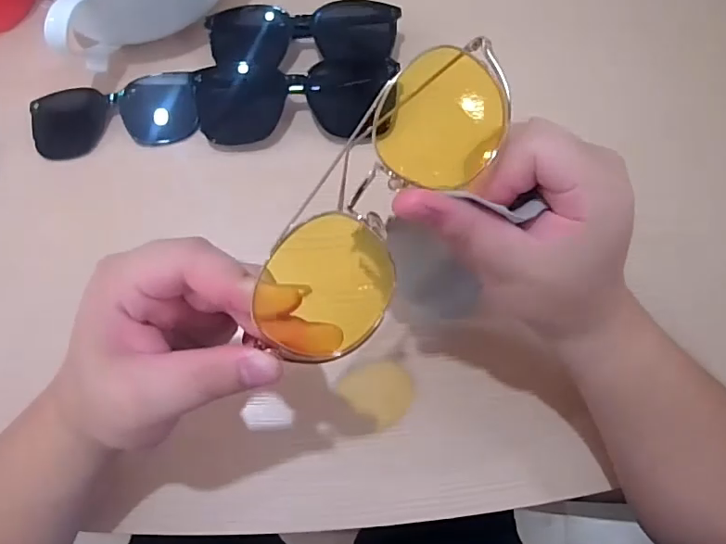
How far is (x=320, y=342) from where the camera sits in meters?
0.219

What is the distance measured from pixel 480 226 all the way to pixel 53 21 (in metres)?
0.312

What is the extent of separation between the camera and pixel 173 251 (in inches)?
8.15

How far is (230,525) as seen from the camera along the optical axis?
1.008 feet

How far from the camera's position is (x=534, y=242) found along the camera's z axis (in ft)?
0.728

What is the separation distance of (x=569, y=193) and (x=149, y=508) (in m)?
0.284

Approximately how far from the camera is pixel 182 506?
0.305 m

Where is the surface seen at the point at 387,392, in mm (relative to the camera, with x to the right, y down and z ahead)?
(15, 73, 340)

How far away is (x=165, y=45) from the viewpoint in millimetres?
422

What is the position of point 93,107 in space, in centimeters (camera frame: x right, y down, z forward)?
(-20.0, -12.6, 38.2)

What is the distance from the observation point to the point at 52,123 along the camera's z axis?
378 millimetres

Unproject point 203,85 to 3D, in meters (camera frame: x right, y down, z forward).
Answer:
(-0.117, -0.139, 0.396)

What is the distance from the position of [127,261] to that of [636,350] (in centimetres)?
23.7

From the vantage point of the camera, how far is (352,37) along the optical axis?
404mm

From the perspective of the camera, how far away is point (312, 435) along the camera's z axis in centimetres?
32.9
